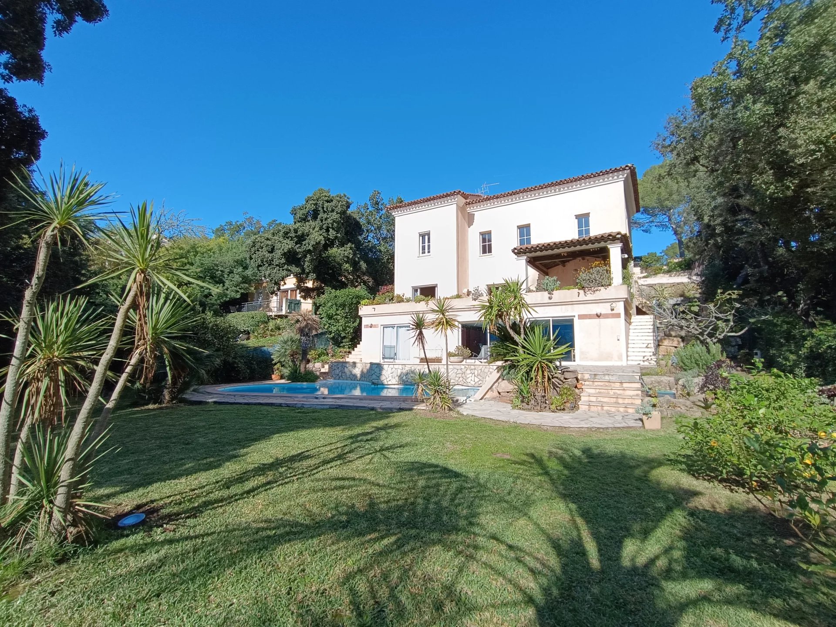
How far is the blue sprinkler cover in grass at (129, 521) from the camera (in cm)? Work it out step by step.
Endpoints: (117, 524), (145, 515)
Physical size ≈ 29.2 cm
Size in the image = √((145 − 117)² + (524 − 515)²) = 29 px
Focal length ≈ 380 px
Depth = focal length × physical size / size in the image = 380 × 29.2 / 29 = 382.6 cm
